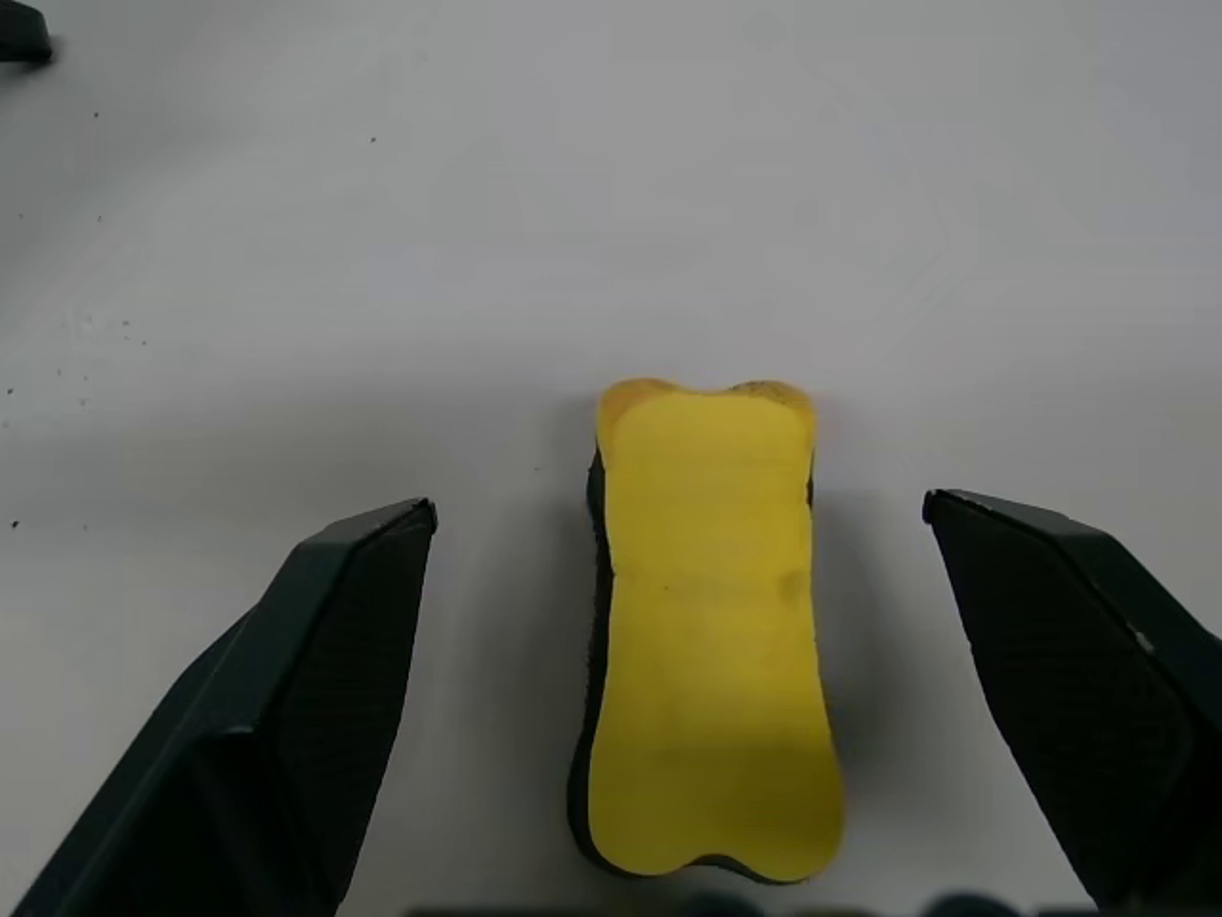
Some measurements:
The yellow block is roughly 2.7 centimeters across.
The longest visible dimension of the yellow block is 6.4 centimeters.
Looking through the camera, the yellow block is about 9.1 centimeters away.
